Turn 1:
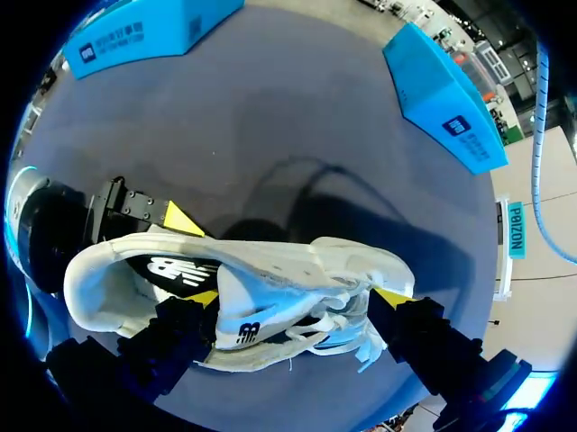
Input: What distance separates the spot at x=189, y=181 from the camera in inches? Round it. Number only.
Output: 7
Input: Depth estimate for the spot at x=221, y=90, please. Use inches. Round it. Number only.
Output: 7
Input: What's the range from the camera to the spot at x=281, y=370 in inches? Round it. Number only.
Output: 7
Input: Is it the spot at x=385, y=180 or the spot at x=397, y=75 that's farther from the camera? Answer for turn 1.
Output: spot at x=397, y=75
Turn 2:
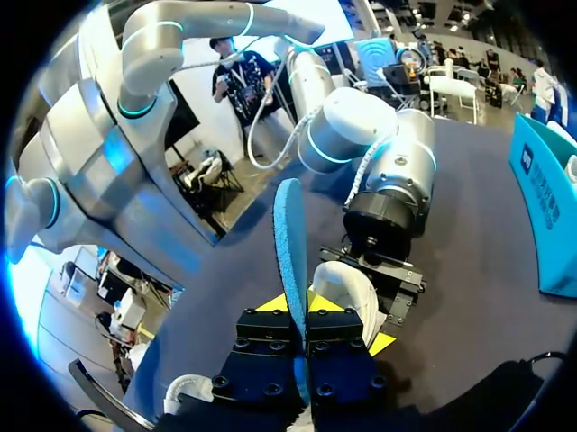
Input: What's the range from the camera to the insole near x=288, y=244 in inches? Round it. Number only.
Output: 3
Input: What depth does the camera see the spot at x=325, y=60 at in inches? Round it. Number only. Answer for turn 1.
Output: 10
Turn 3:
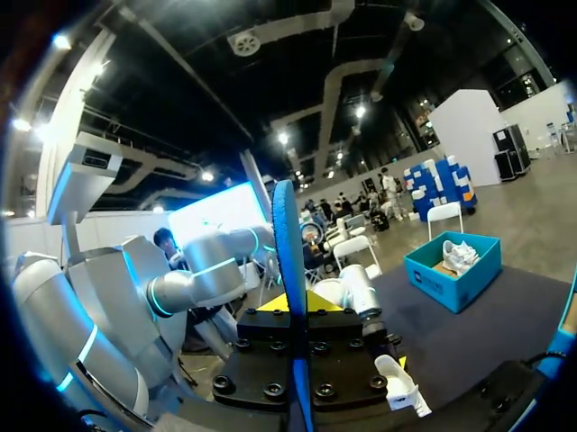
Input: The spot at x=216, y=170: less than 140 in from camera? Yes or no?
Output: No.
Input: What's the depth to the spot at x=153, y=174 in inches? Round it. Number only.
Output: 136
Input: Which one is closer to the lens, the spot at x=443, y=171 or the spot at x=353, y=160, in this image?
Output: spot at x=443, y=171
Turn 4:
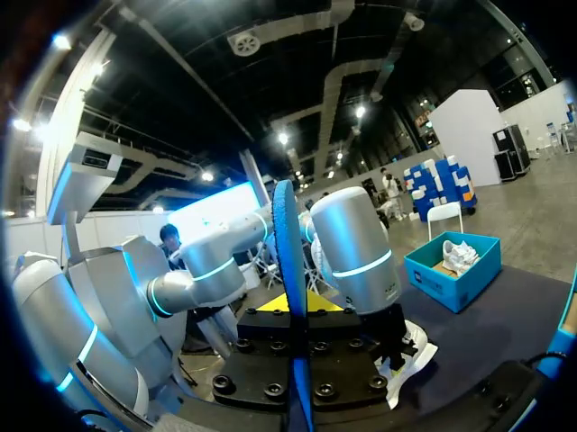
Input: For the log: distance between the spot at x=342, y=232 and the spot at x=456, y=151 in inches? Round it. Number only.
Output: 243
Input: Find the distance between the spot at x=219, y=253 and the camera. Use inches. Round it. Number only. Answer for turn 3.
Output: 17
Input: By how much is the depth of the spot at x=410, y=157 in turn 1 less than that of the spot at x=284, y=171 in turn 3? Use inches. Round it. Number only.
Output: 236
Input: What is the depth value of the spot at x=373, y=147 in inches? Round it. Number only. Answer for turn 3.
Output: 237
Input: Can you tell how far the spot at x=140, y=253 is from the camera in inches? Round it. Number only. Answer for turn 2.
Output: 20
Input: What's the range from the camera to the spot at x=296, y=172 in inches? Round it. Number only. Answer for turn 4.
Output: 266
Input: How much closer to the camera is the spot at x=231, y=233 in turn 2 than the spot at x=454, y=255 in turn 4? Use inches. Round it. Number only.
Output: 7
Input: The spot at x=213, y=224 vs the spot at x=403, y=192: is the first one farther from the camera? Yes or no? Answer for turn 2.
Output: Yes.
